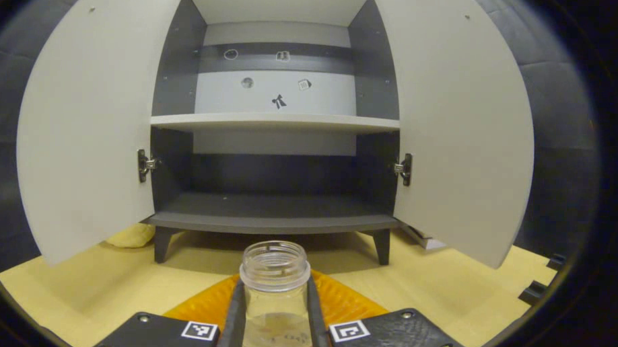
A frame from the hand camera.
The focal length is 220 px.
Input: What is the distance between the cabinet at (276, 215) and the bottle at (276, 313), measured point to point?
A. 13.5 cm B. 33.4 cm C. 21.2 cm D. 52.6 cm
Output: B
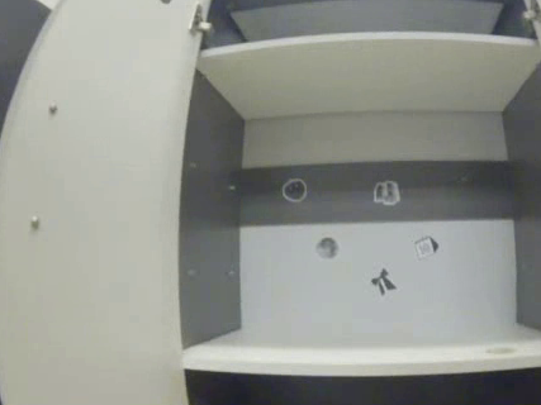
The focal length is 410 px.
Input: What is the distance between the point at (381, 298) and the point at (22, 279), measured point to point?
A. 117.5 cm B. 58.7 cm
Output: B
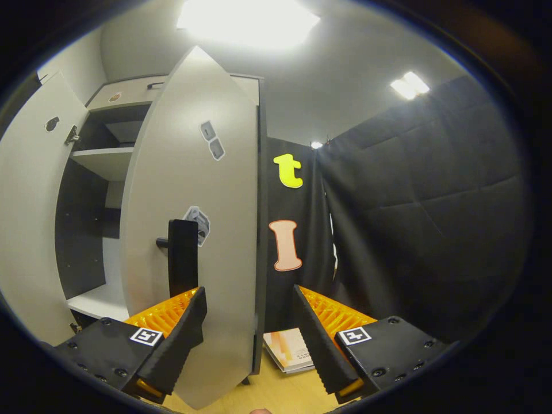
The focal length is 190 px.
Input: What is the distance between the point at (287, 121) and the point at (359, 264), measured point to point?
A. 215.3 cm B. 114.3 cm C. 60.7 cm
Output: B
